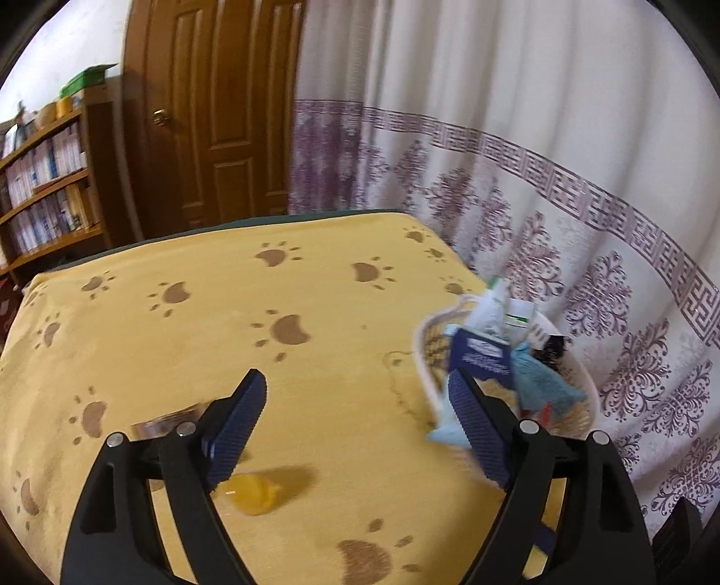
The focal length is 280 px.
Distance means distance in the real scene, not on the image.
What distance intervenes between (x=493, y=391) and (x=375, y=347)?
0.144 metres

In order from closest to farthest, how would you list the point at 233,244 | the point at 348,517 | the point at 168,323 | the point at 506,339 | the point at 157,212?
1. the point at 348,517
2. the point at 506,339
3. the point at 168,323
4. the point at 233,244
5. the point at 157,212

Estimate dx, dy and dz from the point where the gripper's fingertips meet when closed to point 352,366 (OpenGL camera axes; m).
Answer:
(-0.005, -0.034, -0.138)

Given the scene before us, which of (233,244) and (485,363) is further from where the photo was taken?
(233,244)

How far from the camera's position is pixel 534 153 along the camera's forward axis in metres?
0.306

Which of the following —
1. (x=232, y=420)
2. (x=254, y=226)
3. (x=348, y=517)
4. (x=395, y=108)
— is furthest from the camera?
(x=395, y=108)

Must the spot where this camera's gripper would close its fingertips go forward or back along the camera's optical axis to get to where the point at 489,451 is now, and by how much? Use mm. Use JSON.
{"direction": "back", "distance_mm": 60}

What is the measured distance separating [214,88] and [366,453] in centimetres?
130.2

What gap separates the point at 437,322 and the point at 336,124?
2.612 feet

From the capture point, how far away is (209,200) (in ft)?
3.648

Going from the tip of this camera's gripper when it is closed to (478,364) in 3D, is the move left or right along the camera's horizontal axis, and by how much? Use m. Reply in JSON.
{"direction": "right", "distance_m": 0.090}

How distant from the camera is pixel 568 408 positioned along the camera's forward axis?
0.170m

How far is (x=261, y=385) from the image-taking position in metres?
0.109

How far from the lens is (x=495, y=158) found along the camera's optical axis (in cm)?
42.8

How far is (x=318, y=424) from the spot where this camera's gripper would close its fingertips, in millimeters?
121

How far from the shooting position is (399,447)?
8.28 inches

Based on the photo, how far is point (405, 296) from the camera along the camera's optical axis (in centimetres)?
35.3

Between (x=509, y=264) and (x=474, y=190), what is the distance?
0.222 meters

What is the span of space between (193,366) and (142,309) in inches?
5.08

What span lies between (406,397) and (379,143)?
57.7 centimetres

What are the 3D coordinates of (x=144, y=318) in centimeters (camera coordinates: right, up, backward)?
(-26.4, -2.7, -26.7)

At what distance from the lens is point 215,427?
0.237ft

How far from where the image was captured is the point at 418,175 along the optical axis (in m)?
0.663

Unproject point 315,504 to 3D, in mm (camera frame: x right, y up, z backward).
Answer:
(-32, -159, -167)

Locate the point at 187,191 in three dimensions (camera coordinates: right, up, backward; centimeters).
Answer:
(-78.6, 48.6, -103.5)

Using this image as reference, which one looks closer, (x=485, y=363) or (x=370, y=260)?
(x=485, y=363)

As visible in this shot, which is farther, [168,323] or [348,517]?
[168,323]
